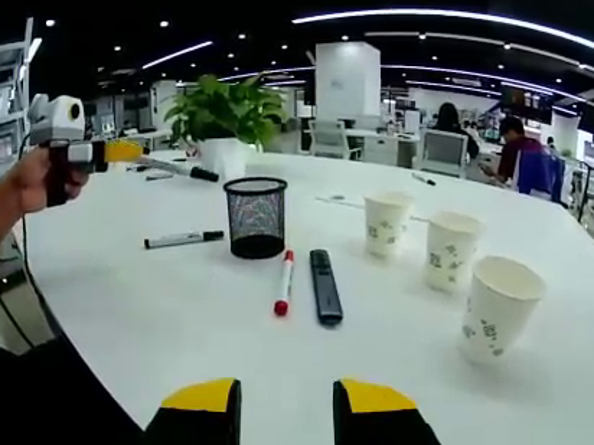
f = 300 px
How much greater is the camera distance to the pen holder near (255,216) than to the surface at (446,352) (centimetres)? about 15.9cm
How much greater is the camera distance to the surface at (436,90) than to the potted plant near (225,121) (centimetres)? about 485.2cm
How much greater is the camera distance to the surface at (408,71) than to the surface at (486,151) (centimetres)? about 300.5cm
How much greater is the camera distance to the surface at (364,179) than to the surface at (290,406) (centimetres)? about 74.2cm
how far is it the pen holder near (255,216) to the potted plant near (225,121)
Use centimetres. about 51.2cm
